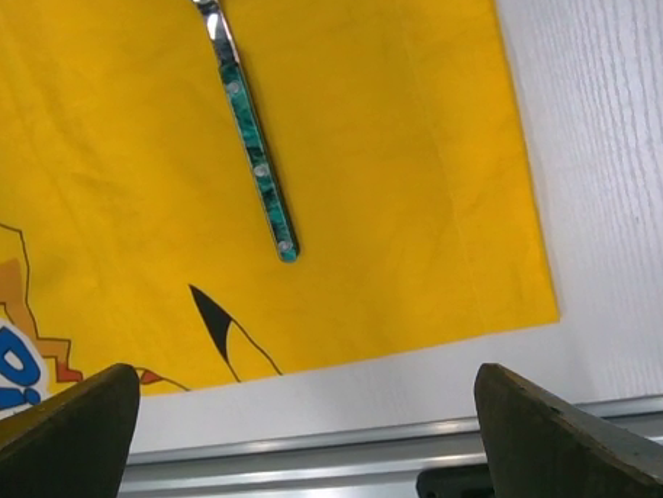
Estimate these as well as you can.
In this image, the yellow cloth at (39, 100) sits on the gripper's left.
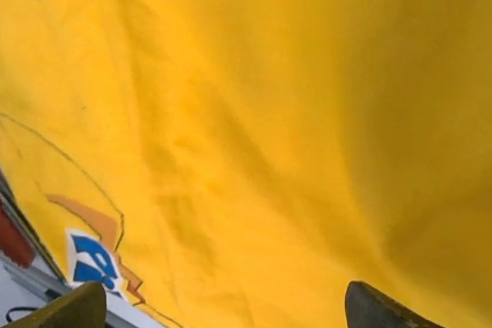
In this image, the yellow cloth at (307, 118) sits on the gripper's right.
